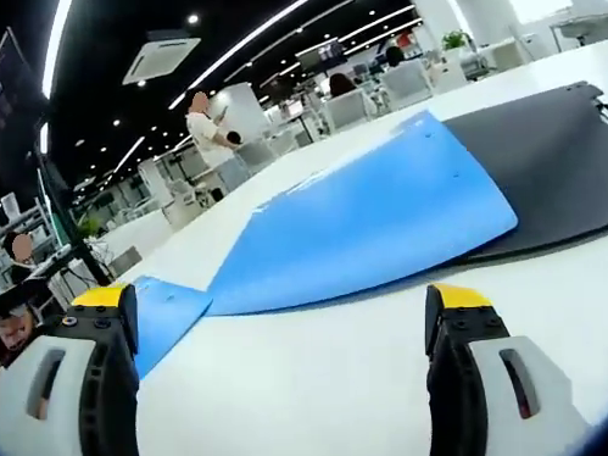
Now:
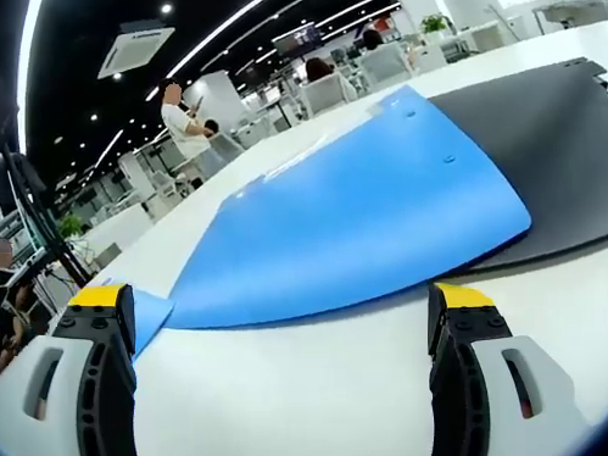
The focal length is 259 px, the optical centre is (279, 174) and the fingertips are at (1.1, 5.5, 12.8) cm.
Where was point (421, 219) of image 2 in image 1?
[425, 226]
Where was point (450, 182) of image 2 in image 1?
[454, 193]
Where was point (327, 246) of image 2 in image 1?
[349, 249]
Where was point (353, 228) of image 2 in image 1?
[371, 234]
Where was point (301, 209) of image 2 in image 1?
[327, 218]
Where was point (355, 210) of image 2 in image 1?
[373, 219]
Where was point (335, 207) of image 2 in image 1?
[355, 216]
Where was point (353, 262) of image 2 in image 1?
[370, 261]
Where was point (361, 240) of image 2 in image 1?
[377, 243]
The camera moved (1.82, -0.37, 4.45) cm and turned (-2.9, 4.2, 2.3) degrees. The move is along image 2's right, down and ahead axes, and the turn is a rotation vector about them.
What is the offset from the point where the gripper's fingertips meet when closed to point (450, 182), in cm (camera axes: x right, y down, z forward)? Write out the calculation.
Same point in image 1: (454, 193)
Lens distortion: too large to triangulate
Depth ≈ 14.0 cm
Right of the camera ≈ 10.9 cm
Down from the camera ≈ 0.5 cm
Offset = (right, down, depth) − fingertips = (10.9, 0.5, 14.0) − (1.1, 5.5, 12.8) = (9.8, -5.0, 1.2) cm
If I closed now, would that point be between the fingertips? no
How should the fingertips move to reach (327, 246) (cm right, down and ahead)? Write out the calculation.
Same point in image 1: (349, 249)
Lens distortion: too large to triangulate
Depth ≈ 18.5 cm
Right of the camera ≈ 3.5 cm
Down from the camera ≈ 5.4 cm
Offset = (right, down, depth) − fingertips = (3.5, 5.4, 18.5) − (1.1, 5.5, 12.8) = (2.4, -0.1, 5.7) cm
If I closed now, would that point be between the fingertips? no
